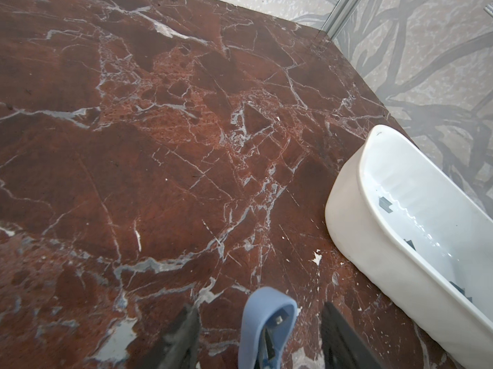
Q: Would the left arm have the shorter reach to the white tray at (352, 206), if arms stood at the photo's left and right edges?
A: No.
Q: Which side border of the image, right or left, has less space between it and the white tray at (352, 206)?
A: Right.
